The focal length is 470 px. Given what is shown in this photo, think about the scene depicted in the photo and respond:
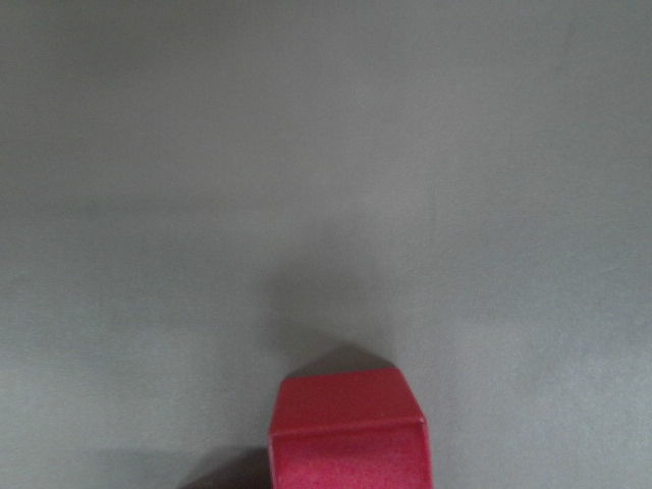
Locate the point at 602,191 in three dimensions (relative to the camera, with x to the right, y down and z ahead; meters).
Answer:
(0.112, -0.023, 0.191)

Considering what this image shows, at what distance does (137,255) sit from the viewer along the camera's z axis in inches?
7.45

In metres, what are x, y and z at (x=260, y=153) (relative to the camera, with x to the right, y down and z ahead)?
(-0.026, -0.037, 0.188)

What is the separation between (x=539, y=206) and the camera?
0.628ft

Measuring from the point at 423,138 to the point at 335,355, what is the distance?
0.094 m

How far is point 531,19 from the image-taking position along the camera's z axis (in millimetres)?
186

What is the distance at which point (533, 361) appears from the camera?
0.196 metres

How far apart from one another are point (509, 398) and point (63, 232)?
19.3 centimetres

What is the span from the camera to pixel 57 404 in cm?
19.3

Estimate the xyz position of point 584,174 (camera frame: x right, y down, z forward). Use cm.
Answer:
(10.4, -2.9, 19.1)

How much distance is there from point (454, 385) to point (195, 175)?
136 millimetres

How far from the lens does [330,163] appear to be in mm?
188

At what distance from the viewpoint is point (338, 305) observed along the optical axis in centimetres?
19.2

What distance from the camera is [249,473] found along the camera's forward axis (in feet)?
0.645

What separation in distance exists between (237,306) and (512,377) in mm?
117

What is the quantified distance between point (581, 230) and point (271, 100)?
135mm

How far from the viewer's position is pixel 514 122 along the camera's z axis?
0.619 feet

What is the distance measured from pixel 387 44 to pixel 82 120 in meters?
0.123
